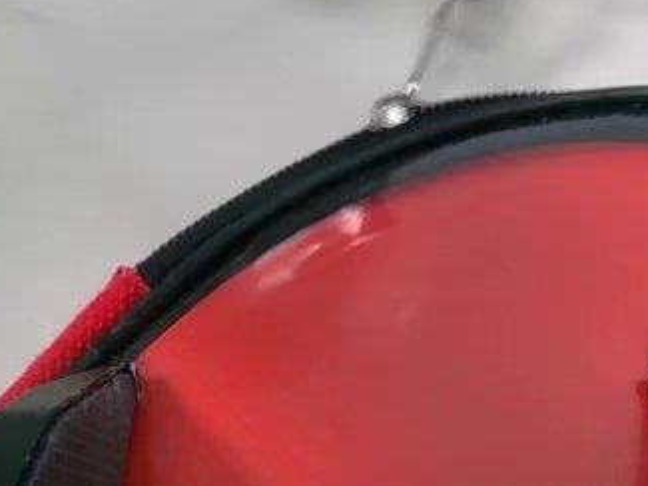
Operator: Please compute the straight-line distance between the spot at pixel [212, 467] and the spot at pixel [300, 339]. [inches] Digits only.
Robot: 0.8
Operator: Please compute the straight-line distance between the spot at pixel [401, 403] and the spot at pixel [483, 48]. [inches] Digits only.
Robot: 3.4
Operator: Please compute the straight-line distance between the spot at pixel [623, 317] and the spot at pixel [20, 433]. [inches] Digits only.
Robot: 3.1
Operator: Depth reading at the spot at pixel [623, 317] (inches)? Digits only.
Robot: 4.3
